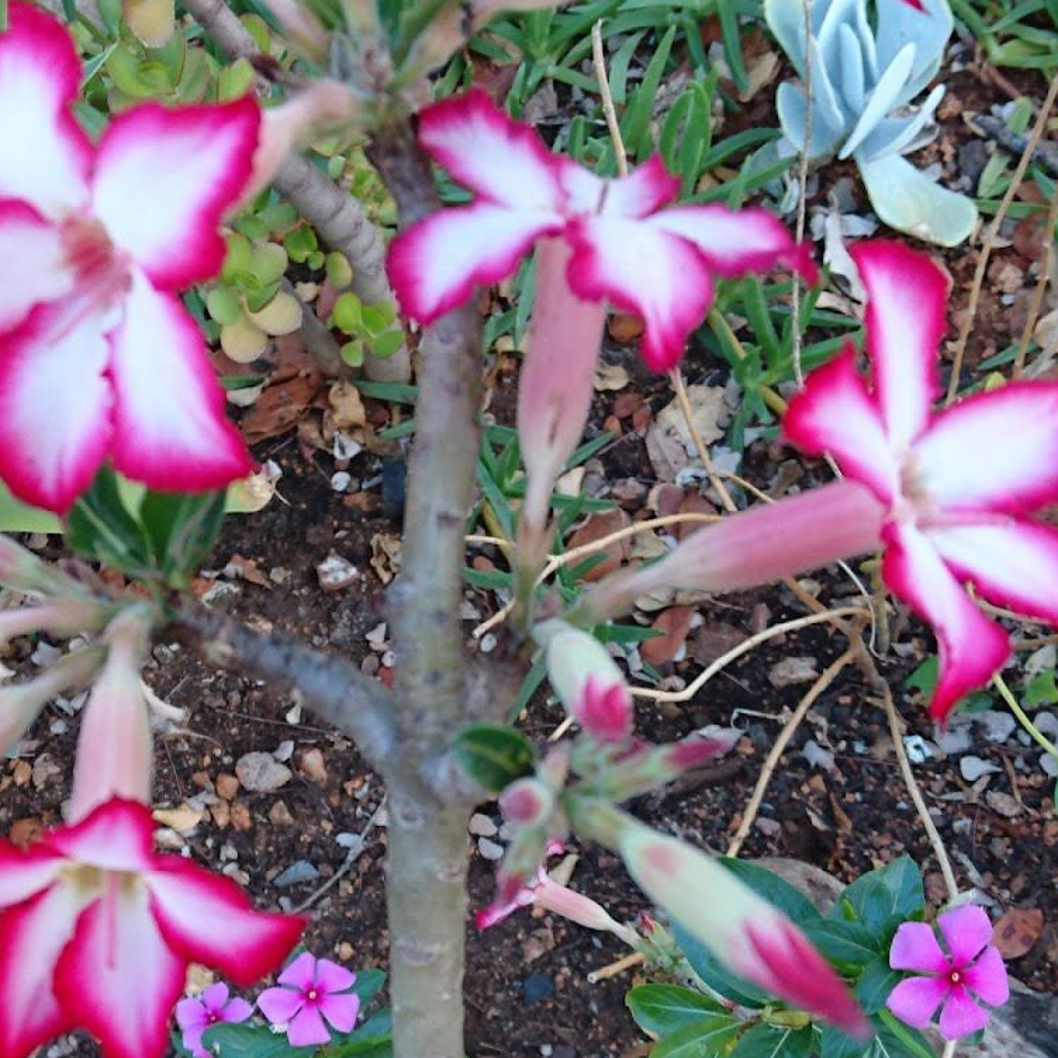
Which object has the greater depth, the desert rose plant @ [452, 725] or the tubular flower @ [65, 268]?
the desert rose plant
